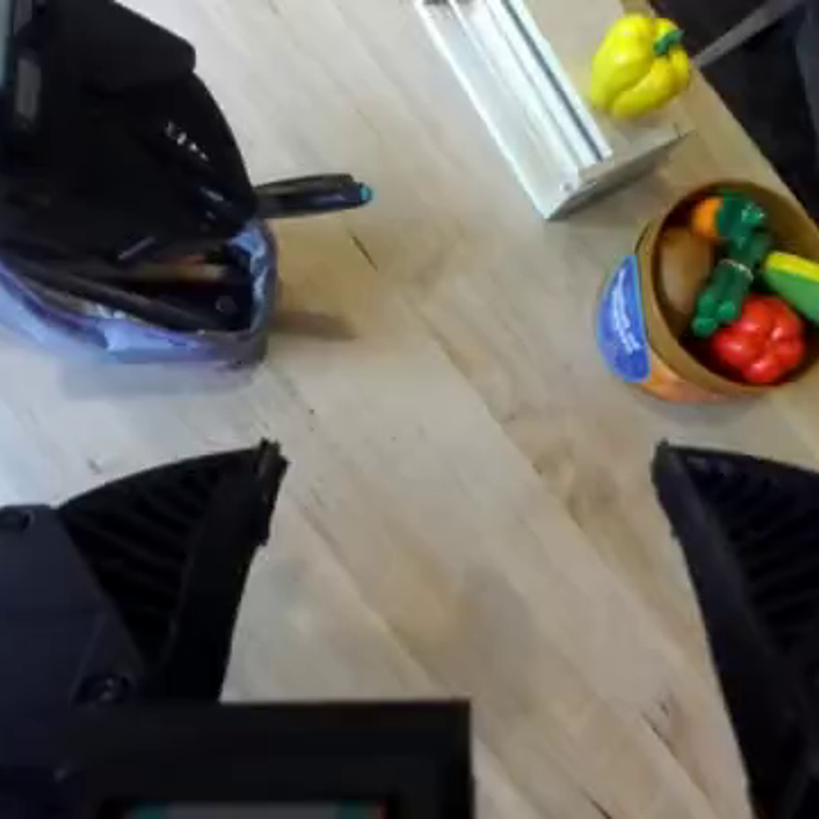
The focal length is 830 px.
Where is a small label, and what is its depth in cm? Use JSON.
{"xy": [619, 310], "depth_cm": 53.1}
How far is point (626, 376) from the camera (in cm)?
56.8
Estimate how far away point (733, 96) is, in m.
1.683
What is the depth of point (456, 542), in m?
0.532
